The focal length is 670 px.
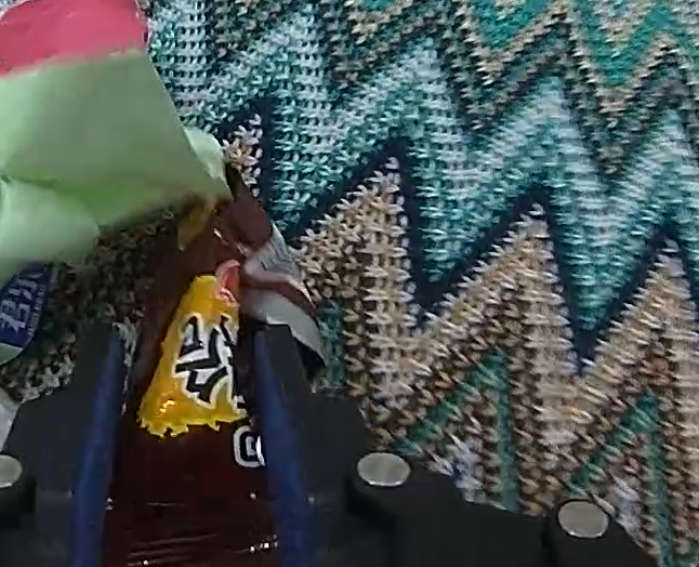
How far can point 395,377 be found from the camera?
156 millimetres

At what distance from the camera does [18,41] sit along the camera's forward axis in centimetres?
13.6

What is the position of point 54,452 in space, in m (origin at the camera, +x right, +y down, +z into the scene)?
(-0.037, 0.024, 0.080)

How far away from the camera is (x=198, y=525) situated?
0.10 m

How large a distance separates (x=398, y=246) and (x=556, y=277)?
4.2 cm

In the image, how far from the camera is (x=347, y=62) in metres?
0.20

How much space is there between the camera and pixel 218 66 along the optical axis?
0.19m

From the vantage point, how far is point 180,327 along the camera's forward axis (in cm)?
11.5

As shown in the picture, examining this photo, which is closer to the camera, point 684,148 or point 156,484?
point 156,484

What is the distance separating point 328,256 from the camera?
0.17m

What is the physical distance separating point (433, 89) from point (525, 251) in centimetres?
5.7

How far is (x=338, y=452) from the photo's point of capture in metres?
0.09

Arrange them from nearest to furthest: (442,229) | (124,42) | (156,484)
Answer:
1. (156,484)
2. (124,42)
3. (442,229)

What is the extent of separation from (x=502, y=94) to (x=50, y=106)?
0.434 ft

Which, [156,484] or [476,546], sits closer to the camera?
[476,546]

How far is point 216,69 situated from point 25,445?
0.14 meters

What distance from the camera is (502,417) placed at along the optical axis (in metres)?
0.15

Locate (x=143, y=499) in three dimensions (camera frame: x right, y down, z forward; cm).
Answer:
(-3.2, 3.6, 10.2)

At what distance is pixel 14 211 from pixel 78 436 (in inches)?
2.21

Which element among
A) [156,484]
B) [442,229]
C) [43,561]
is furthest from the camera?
[442,229]

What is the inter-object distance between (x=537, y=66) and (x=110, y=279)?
5.57 inches

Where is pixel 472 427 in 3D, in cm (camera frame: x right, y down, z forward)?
(2.9, 3.3, 15.1)

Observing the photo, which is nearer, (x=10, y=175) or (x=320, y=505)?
(x=320, y=505)
